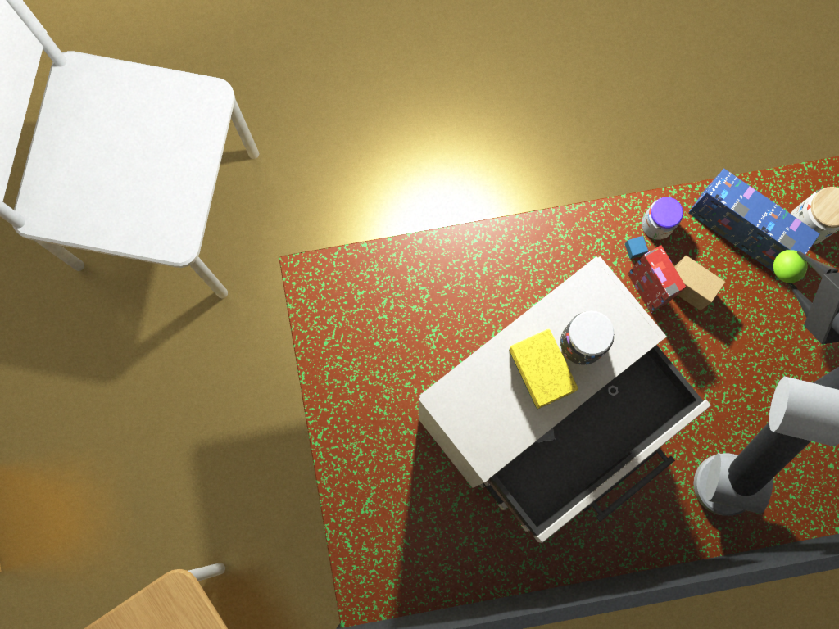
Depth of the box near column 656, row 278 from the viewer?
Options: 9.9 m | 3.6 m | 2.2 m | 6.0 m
2.2 m
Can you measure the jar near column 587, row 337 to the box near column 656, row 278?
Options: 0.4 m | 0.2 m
0.4 m
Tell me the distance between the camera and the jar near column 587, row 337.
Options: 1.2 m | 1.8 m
1.8 m
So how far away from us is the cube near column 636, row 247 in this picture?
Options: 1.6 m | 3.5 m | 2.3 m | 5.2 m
2.3 m
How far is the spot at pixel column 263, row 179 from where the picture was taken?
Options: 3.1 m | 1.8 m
3.1 m
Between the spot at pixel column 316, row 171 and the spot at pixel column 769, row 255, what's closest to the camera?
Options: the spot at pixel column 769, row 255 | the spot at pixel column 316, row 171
the spot at pixel column 769, row 255
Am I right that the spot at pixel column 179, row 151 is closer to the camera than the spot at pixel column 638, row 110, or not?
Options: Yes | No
Yes
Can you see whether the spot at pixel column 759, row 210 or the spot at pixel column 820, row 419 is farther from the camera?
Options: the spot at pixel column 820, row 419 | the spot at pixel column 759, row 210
the spot at pixel column 759, row 210
